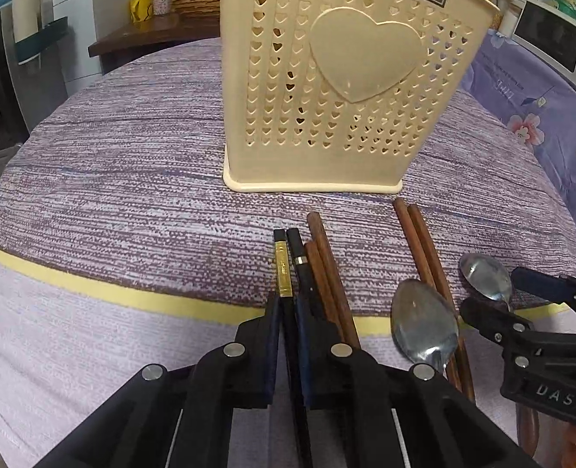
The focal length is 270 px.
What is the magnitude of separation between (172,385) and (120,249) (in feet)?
0.33

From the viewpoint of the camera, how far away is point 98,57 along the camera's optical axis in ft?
1.69

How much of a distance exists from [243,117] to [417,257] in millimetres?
132

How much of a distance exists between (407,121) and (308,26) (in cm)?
8.2

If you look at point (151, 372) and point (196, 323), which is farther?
point (196, 323)

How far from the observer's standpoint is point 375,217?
0.17 meters

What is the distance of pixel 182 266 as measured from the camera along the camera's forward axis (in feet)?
0.44

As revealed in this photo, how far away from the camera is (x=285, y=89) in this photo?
0.11 meters

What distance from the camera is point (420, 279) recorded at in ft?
0.48

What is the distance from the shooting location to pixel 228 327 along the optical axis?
119mm

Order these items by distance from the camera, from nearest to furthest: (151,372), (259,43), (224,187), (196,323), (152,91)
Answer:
(151,372), (259,43), (196,323), (224,187), (152,91)

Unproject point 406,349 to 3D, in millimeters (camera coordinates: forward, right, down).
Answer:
(114, 59, 58)

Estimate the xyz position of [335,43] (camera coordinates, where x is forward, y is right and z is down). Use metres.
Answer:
(0.093, 0.021, -0.083)

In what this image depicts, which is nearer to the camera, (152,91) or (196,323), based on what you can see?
(196,323)

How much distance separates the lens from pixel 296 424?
9.5 cm

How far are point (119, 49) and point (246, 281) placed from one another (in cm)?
75.7

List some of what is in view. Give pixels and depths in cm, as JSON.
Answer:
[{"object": "holder", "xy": [331, 93], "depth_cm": 11.8}, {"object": "table", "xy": [114, 201], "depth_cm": 15.0}]

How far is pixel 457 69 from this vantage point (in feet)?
0.33
